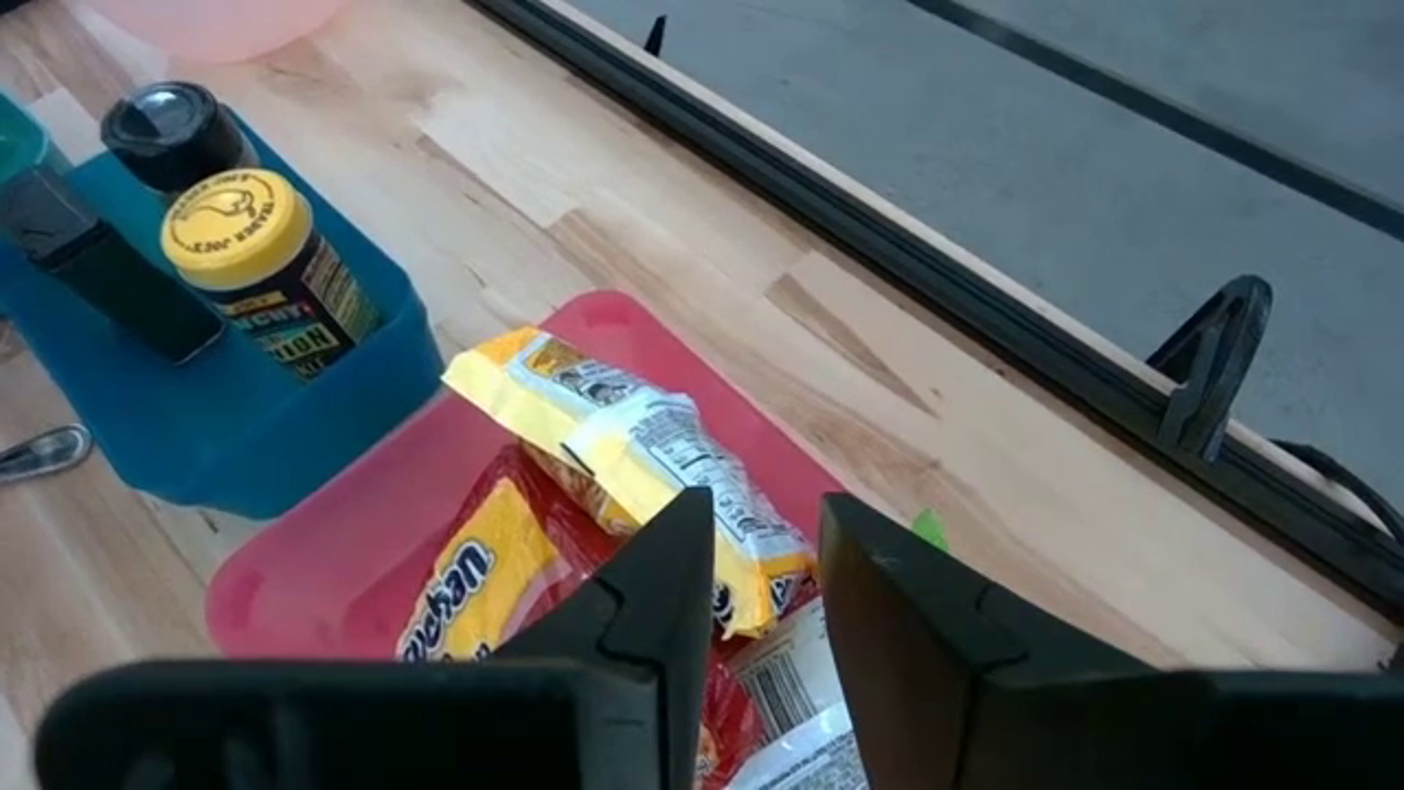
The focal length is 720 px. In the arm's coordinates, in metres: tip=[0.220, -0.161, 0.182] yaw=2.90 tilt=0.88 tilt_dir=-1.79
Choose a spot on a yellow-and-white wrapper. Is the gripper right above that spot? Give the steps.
Yellow-and-white wrapper: at (626, 446)
Going straight down, the gripper lands at: (754, 636)
Offset right in the picture ~ -0.035 m
Offset up in the picture ~ 0.049 m
Picture right, in the arm's axes = (cos(yaw), sin(yaw)) = (cos(2.90), sin(2.90)) = (-0.971, 0.239)
Picture up, in the arm's axes = (-sin(yaw), cos(yaw)) = (-0.239, -0.971)
Move = offset right * picture right + offset up * picture up = -0.035 * (-0.971, 0.239) + 0.049 * (-0.239, -0.971) = (0.022, -0.056) m
Goal = tip + move = (0.220, -0.161) + (0.022, -0.056) = (0.242, -0.217) m
Length of the move = sqrt(0.022**2 + (-0.056)**2) = 0.060 m
Lined up (within 0.02 m)? 0.060 >= 0.02, so no
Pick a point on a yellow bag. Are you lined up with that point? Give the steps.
Yellow bag: at (466, 576)
Going straight down, the gripper lands at: (754, 636)
Offset right in the picture ~ -0.086 m
Offset up in the picture ~ 0.023 m
Picture right, in the arm's axes = (cos(yaw), sin(yaw)) = (cos(2.90), sin(2.90)) = (-0.971, 0.239)
Picture up, in the arm's axes = (-sin(yaw), cos(yaw)) = (-0.239, -0.971)
Move = offset right * picture right + offset up * picture up = -0.086 * (-0.971, 0.239) + 0.023 * (-0.239, -0.971) = (0.078, -0.043) m
Goal = tip + move = (0.220, -0.161) + (0.078, -0.043) = (0.298, -0.204) m
Length of the move = sqrt(0.078**2 + (-0.043)**2) = 0.089 m
Lined up (within 0.02 m)? 0.089 >= 0.02, so no
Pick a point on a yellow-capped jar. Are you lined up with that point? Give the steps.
Yellow-capped jar: at (248, 246)
Going straight down, the gripper lands at: (754, 636)
Offset right in the picture ~ -0.173 m
Offset up in the picture ~ 0.133 m
Picture right, in the arm's axes = (cos(yaw), sin(yaw)) = (cos(2.90), sin(2.90)) = (-0.971, 0.239)
Picture up, in the arm's axes = (-sin(yaw), cos(yaw)) = (-0.239, -0.971)
Move = offset right * picture right + offset up * picture up = -0.173 * (-0.971, 0.239) + 0.133 * (-0.239, -0.971) = (0.136, -0.170) m
Goal = tip + move = (0.220, -0.161) + (0.136, -0.170) = (0.356, -0.331) m
Length of the move = sqrt(0.136**2 + (-0.170)**2) = 0.218 m
Lined up (within 0.02 m)? 0.218 >= 0.02, so no
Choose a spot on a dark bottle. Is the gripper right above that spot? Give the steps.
Dark bottle: at (165, 128)
Going straight down, the gripper lands at: (754, 636)
Offset right in the picture ~ -0.230 m
Offset up in the picture ~ 0.198 m
Picture right, in the arm's axes = (cos(yaw), sin(yaw)) = (cos(2.90), sin(2.90)) = (-0.971, 0.239)
Picture up, in the arm's axes = (-sin(yaw), cos(yaw)) = (-0.239, -0.971)
Move = offset right * picture right + offset up * picture up = -0.230 * (-0.971, 0.239) + 0.198 * (-0.239, -0.971) = (0.176, -0.247) m
Goal = tip + move = (0.220, -0.161) + (0.176, -0.247) = (0.396, -0.408) m
Length of the move = sqrt(0.176**2 + (-0.247)**2) = 0.303 m
Lined up (within 0.02 m)? 0.303 >= 0.02, so no
